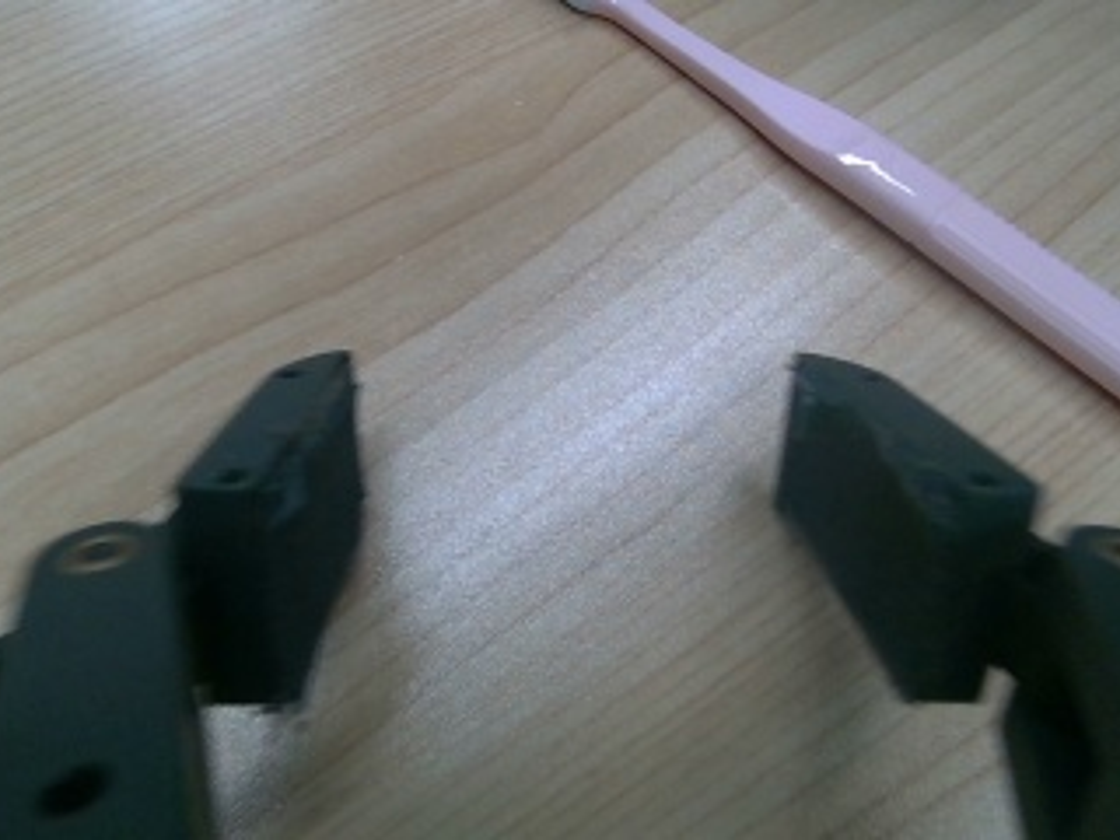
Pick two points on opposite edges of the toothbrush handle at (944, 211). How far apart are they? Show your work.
Real size ~ 1.3 cm
Endpoints: (918, 248), (961, 189)
Size in pixels = sqrt((961 - 918)**2 + (248 - 189)**2) = 73 px
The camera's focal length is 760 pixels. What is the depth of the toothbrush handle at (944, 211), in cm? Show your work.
Depth = focal length * real size / size in pixels = 760 * 1.3 / 73 = 13.5 cm
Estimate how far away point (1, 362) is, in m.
0.12
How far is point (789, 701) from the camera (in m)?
0.10
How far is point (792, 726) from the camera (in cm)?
9.7
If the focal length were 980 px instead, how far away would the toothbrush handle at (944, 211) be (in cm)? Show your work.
Depth = focal length * real size / size in pixels = 980 * 1.3 / 73 = 17.5 cm
